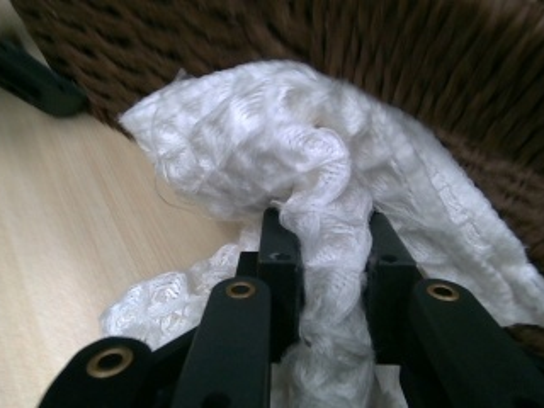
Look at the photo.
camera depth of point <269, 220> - 9.1 centimeters
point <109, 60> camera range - 15.0 centimeters
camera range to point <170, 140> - 9.0 centimeters
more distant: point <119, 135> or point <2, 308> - point <119, 135>
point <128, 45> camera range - 13.4 centimeters
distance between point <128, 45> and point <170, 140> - 6.7 centimeters
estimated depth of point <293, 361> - 7.8 centimeters
